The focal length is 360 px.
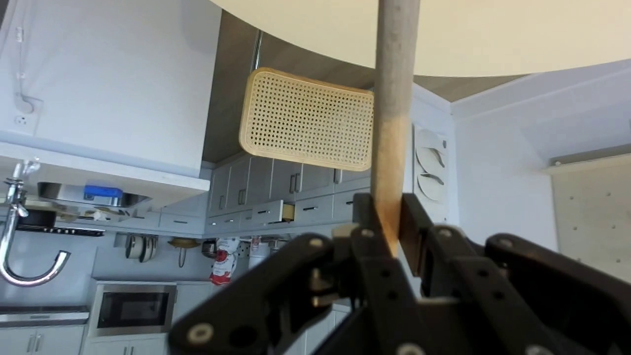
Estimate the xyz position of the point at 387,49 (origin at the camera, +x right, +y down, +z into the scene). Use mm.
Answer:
(26, -48, 135)

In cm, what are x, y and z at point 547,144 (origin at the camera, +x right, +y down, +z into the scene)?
(122.6, -17.9, 193.8)

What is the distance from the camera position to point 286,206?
264.1 centimetres

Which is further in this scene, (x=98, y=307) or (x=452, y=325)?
(x=98, y=307)

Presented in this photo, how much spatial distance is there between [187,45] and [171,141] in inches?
15.07

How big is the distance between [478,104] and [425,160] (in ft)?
1.813

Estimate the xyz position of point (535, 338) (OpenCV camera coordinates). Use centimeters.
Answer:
(4.3, 3.2, 7.3)

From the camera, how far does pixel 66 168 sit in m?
1.092

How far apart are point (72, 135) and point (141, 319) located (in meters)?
3.229

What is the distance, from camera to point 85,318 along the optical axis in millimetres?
3454

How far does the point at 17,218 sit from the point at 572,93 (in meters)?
2.545

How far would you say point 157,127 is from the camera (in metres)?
1.238

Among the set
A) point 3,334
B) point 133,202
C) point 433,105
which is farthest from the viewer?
point 3,334

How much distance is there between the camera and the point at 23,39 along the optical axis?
3.437ft

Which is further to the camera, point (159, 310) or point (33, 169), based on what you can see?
point (159, 310)

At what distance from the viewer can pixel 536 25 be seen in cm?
60.2

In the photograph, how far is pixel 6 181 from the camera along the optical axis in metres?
1.207

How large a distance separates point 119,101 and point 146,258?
3.236m

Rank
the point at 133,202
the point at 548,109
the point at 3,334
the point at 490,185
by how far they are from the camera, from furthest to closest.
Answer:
the point at 3,334 → the point at 490,185 → the point at 548,109 → the point at 133,202

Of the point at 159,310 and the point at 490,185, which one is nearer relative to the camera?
the point at 490,185

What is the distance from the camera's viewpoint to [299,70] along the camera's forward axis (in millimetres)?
2294

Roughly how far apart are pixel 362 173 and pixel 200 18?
3.919 feet

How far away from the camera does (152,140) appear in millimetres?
1223
